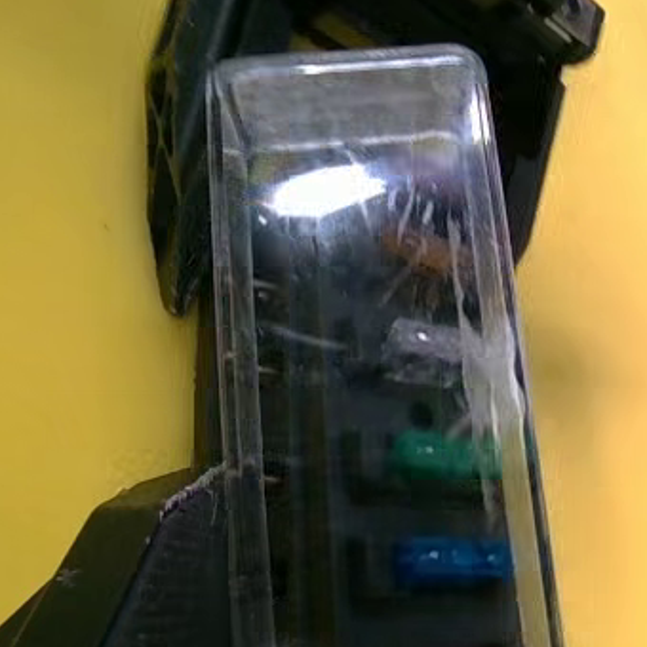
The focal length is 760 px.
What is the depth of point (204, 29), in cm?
11.5
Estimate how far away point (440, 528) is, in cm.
11.0
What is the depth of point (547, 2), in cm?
13.7
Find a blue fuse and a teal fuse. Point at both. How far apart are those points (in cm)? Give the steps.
Blue fuse: pixel (425, 560), depth: about 10.7 cm
Teal fuse: pixel (421, 455), depth: about 11.2 cm
Offset in the image plane: about 1.5 cm
Depth offset = 11.2 - 10.7 = 0.5 cm
Straight-line distance = sqrt(offset in the image plane^2 + depth offset^2) = sqrt(1.5^2 + 0.5^2) = 1.6 cm
